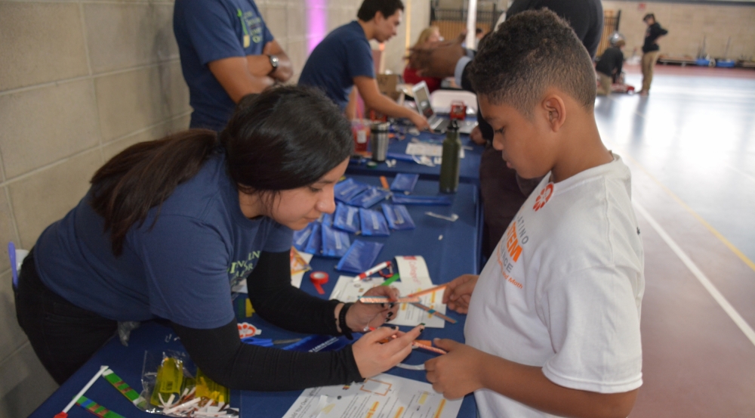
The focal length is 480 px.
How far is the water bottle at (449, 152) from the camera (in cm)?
221.3
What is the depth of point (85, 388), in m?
1.02
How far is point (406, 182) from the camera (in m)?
2.33
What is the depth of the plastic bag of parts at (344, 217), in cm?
190.7
